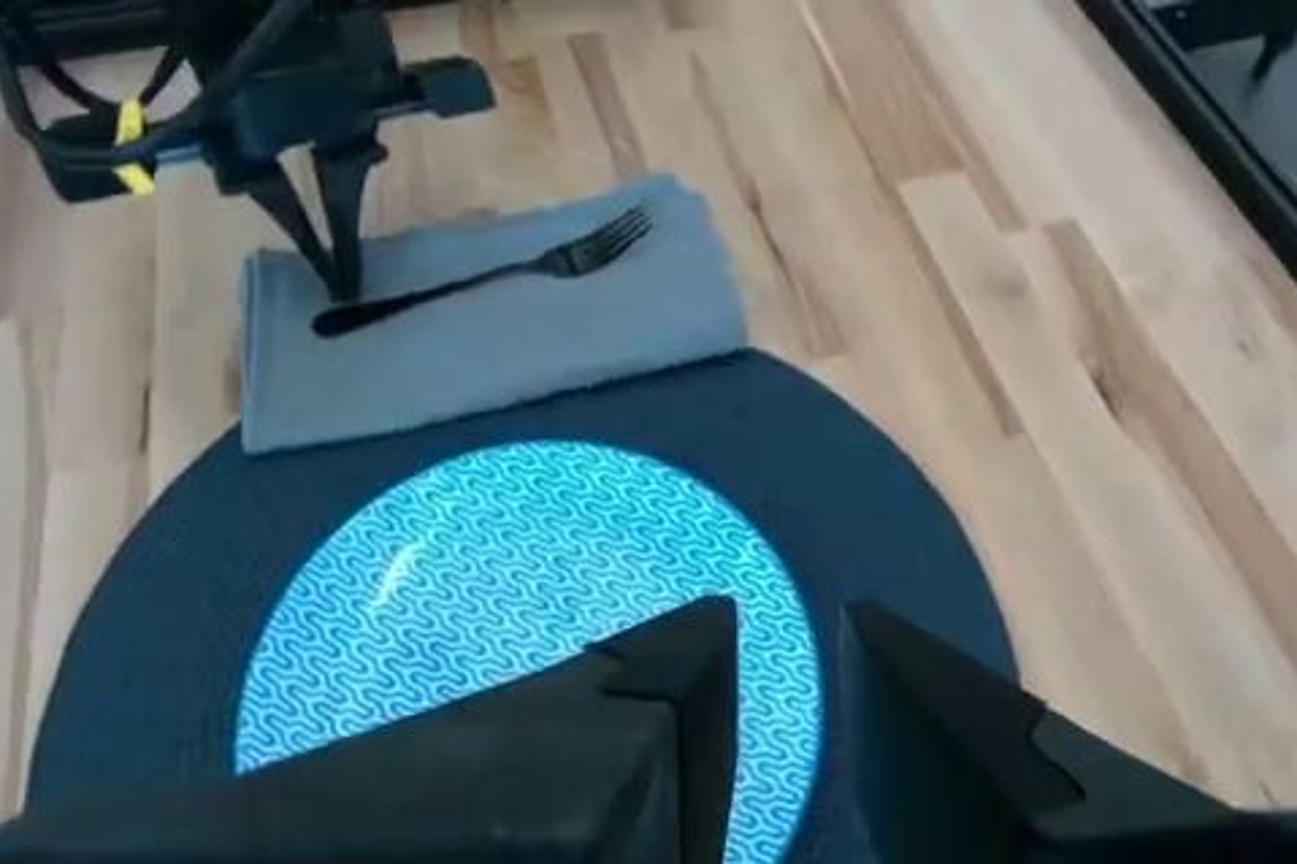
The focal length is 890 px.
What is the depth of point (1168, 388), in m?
0.434
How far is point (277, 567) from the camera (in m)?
0.367
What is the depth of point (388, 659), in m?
0.333
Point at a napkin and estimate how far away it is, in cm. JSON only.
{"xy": [488, 323], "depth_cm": 43.4}
